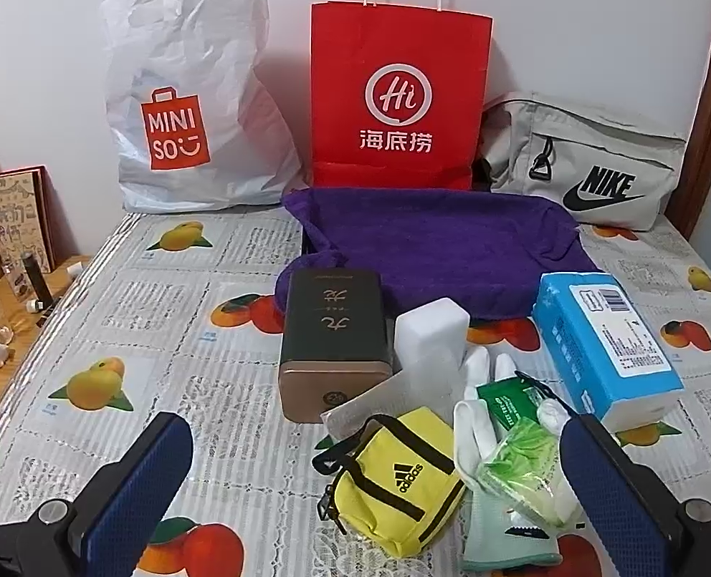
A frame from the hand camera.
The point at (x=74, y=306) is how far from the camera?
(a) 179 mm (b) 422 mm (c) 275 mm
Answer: (b) 422 mm
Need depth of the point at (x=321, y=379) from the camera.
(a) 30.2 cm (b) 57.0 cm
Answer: (a) 30.2 cm
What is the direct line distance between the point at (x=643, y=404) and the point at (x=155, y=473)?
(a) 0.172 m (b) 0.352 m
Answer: (b) 0.352 m
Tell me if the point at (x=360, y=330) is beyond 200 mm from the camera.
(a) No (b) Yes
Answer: (b) Yes
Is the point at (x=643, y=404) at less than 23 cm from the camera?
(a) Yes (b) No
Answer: (b) No
